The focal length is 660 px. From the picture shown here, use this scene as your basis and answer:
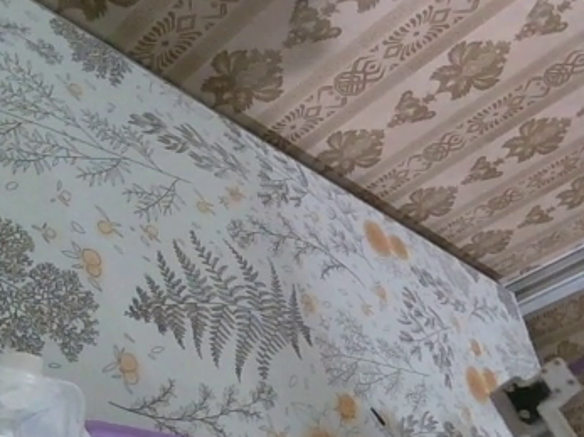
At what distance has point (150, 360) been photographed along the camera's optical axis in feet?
1.149

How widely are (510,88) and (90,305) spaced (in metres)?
0.429

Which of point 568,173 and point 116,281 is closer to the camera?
point 116,281

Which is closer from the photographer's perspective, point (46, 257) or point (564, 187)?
point (46, 257)

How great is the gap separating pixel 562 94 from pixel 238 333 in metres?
0.401

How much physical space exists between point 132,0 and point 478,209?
1.491ft

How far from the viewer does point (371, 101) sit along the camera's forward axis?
58.3cm

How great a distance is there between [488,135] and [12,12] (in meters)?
0.435

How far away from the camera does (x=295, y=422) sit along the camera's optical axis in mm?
410

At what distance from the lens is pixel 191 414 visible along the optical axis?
0.351 metres

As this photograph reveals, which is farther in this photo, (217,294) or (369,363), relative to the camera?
(369,363)

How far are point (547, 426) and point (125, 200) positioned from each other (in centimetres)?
28.2

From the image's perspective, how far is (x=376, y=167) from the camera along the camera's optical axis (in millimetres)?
660

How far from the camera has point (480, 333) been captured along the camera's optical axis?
28.32 inches

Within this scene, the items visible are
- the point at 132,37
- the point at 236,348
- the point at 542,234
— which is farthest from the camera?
the point at 542,234

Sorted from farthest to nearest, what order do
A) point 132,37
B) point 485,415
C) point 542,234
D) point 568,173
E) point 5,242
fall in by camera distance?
point 542,234
point 568,173
point 485,415
point 132,37
point 5,242

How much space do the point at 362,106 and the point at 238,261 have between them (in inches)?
8.43

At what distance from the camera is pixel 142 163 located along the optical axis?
1.395ft

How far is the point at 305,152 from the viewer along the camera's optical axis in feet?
2.051

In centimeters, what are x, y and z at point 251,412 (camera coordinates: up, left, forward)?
(-11.5, 2.4, 38.6)

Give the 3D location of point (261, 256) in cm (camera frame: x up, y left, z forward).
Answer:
(-2.8, 2.1, 47.3)

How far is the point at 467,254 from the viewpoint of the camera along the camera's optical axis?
834 mm

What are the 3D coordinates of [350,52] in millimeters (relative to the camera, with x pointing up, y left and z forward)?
(134, -48, 535)
